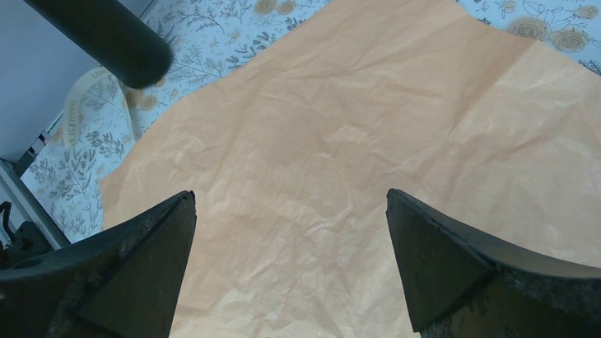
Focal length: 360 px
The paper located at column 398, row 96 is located 30 cm from the end effector's fingertips.
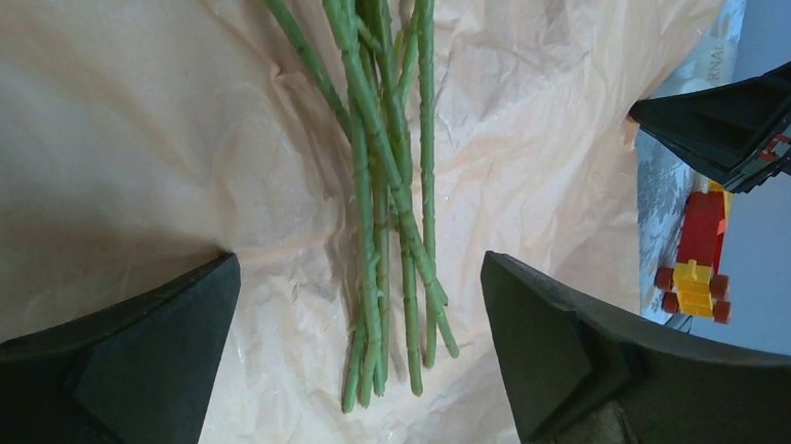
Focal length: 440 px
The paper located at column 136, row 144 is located 8 cm from the end effector's fingertips.
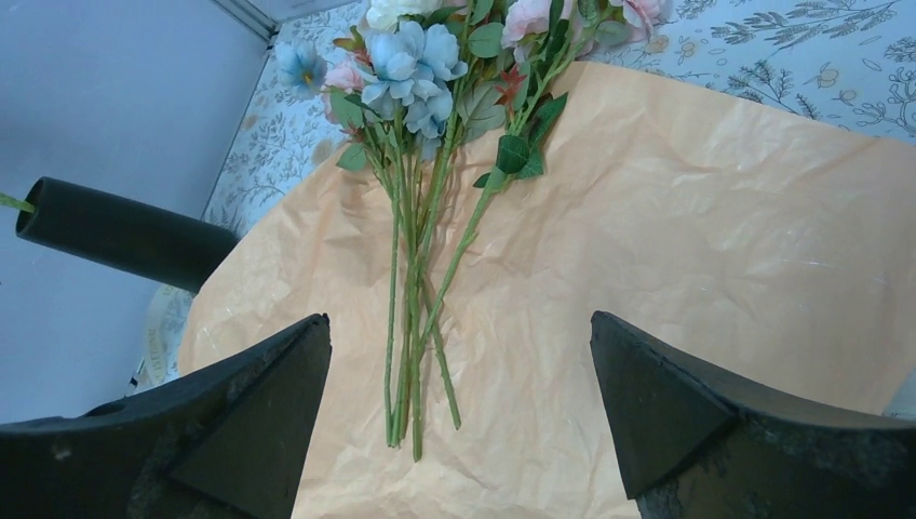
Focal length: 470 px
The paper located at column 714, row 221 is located 22 cm from the end effector's fingertips.
